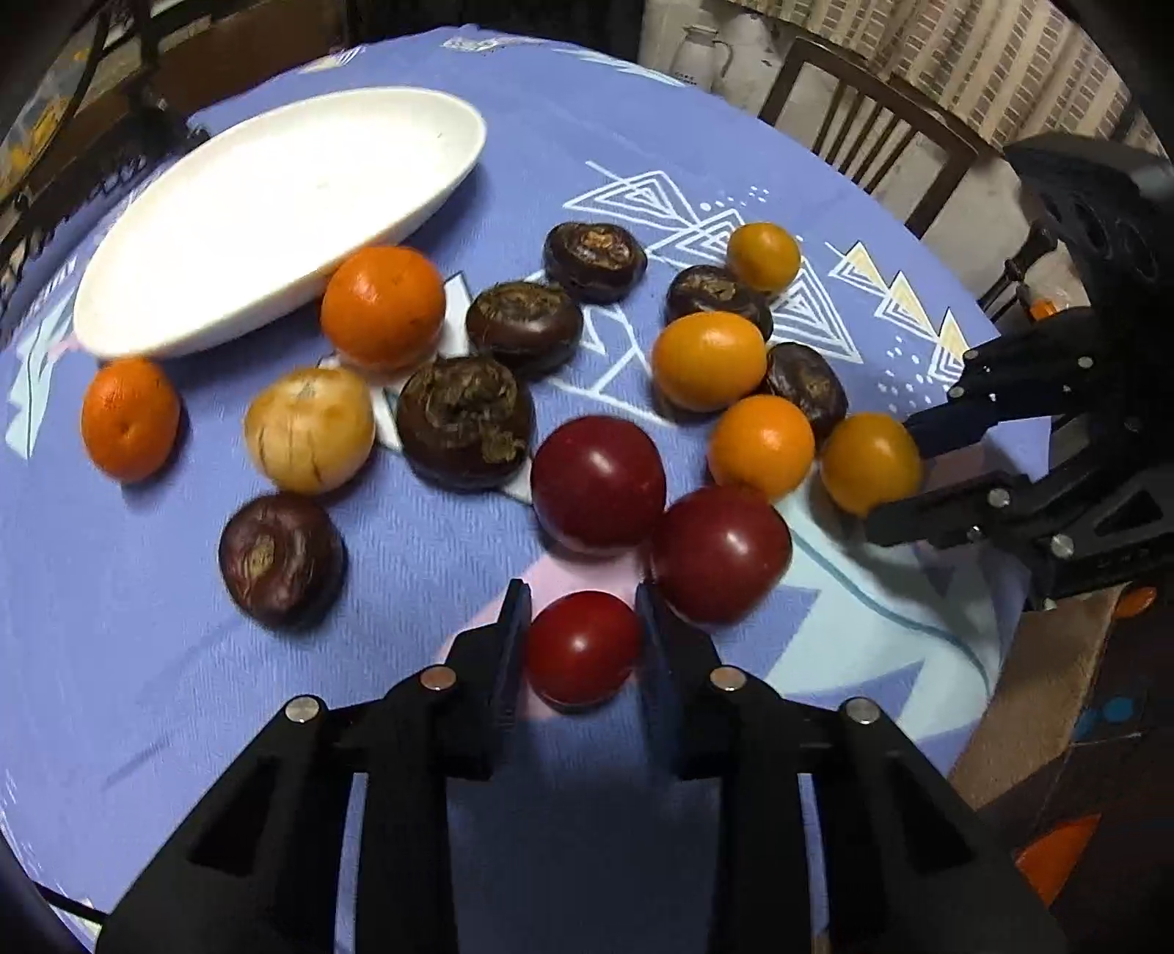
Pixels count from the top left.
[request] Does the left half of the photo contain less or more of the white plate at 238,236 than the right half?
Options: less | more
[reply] more
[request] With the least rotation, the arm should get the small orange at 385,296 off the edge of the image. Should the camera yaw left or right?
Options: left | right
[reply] right
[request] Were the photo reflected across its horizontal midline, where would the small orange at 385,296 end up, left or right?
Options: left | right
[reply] left
